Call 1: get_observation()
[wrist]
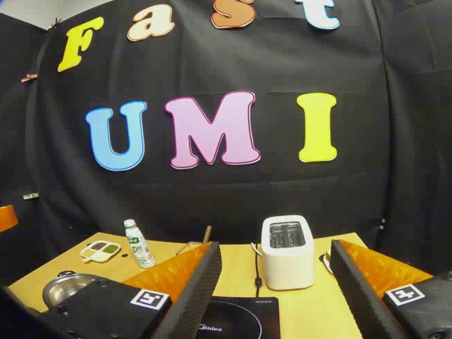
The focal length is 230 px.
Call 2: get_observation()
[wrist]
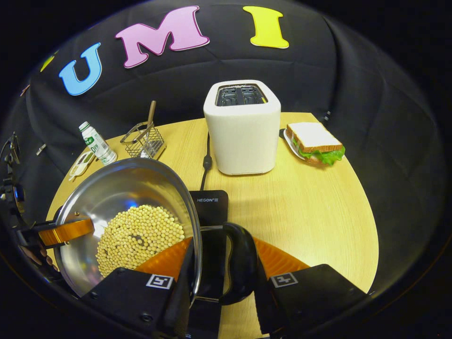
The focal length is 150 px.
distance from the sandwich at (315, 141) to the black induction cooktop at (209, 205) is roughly 260 mm
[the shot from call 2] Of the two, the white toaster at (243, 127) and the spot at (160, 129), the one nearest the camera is the white toaster at (243, 127).
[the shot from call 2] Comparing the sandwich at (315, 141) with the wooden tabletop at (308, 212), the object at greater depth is the sandwich.
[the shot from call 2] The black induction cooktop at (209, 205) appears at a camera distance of 226 mm.
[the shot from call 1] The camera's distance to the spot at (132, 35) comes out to 816 mm.
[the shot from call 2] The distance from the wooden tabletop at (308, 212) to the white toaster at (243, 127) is 200 mm.
